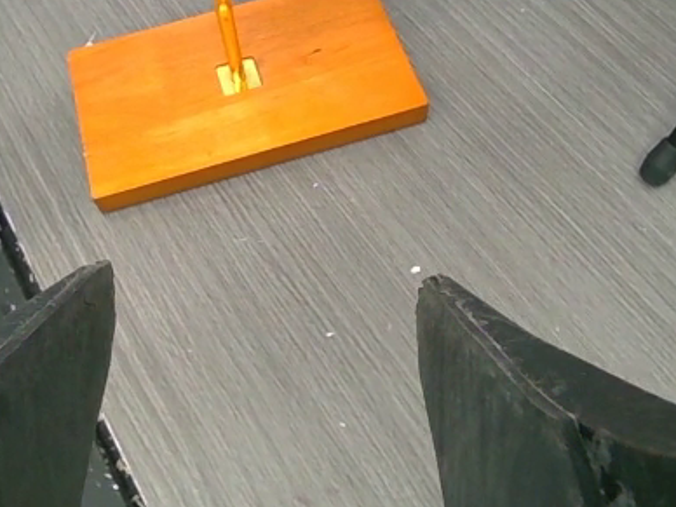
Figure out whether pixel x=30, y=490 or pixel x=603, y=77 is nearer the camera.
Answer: Looking at pixel x=603, y=77 and pixel x=30, y=490, the camera sits closer to pixel x=30, y=490.
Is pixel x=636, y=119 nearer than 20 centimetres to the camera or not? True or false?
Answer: False.
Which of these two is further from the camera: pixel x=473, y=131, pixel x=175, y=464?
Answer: From the camera's viewpoint, the farther of pixel x=473, y=131 and pixel x=175, y=464 is pixel x=473, y=131.
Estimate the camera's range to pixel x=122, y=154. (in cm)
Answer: The estimated depth of pixel x=122, y=154 from the camera is 45.1 centimetres.
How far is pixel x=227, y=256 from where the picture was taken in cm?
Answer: From where the picture was taken, pixel x=227, y=256 is about 44.4 centimetres away.
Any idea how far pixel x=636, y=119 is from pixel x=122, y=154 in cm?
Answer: In the real scene, pixel x=636, y=119 and pixel x=122, y=154 are separated by 32.0 centimetres, point to point.
